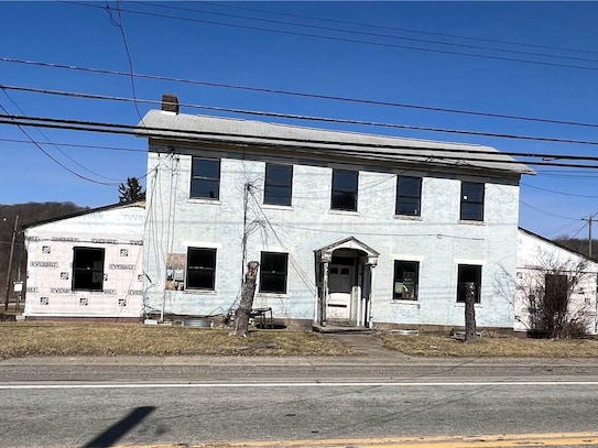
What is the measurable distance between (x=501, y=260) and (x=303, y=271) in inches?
308

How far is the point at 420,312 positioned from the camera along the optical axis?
68.3 feet

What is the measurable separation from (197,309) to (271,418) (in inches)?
514

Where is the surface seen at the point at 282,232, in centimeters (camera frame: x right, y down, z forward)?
(-59, 31, 1987)

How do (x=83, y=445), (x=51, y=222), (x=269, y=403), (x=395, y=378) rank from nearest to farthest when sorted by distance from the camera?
(x=83, y=445)
(x=269, y=403)
(x=395, y=378)
(x=51, y=222)

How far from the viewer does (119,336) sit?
13.3 metres

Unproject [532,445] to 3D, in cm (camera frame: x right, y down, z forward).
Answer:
(238, 226, 570)

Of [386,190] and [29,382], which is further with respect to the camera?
[386,190]

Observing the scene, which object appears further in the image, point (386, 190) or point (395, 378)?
point (386, 190)

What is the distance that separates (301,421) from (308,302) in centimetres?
1348

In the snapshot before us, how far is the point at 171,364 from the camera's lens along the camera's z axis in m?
10.3

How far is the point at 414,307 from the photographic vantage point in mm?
20803

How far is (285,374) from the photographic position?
389 inches

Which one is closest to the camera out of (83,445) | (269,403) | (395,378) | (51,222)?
(83,445)

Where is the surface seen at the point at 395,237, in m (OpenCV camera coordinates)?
(3.60, 0.49, 20.72)

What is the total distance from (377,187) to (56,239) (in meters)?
11.6

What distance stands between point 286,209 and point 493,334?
922 cm

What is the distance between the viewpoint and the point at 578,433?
6.25 metres

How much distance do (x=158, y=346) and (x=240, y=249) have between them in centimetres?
774

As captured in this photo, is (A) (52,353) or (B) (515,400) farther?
(A) (52,353)

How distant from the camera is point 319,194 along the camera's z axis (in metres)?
20.2

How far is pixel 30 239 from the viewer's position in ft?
62.6

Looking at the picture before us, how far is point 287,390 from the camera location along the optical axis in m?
8.30
